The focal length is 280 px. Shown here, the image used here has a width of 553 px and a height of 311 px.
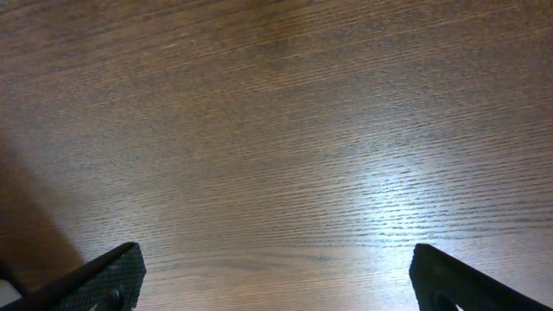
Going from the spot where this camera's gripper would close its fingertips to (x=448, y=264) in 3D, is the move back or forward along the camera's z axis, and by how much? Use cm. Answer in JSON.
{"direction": "back", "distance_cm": 1.9}

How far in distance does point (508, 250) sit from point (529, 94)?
0.117m

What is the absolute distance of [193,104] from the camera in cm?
15.8

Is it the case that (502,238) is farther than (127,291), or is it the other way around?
(502,238)

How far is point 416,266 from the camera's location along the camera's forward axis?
3.63 inches

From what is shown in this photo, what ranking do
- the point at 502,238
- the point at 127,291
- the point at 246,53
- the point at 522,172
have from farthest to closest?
the point at 502,238 → the point at 522,172 → the point at 246,53 → the point at 127,291

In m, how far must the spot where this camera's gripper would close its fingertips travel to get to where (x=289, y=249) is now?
0.116

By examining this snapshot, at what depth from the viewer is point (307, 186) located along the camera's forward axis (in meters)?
0.180

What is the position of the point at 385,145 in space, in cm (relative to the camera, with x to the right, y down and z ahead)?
(6.6, -0.5, 16.6)

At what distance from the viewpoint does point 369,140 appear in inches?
6.48

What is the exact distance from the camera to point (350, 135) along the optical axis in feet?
0.536

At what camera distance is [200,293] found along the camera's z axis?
23.0 cm

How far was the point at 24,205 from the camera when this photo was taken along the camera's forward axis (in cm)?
19.5

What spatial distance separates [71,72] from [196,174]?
88 mm

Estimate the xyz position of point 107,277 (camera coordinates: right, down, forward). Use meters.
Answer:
(-0.045, 0.034, 0.076)

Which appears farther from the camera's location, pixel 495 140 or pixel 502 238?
pixel 502 238

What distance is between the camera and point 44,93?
6.20 inches

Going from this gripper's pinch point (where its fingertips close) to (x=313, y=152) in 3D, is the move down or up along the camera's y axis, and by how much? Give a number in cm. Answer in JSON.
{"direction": "up", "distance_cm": 3.6}

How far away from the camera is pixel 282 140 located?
166 millimetres

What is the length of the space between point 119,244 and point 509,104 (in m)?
0.269

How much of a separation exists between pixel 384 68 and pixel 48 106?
190 millimetres

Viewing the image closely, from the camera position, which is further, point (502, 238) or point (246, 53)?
point (502, 238)

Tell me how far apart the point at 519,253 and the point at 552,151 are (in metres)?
0.083

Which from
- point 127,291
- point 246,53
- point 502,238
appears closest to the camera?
point 127,291

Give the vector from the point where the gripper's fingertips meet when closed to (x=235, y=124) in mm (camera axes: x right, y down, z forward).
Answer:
(-22, -52, 68)

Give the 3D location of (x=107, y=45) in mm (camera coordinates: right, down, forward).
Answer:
(-87, -57, 145)

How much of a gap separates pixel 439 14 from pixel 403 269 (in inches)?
6.85
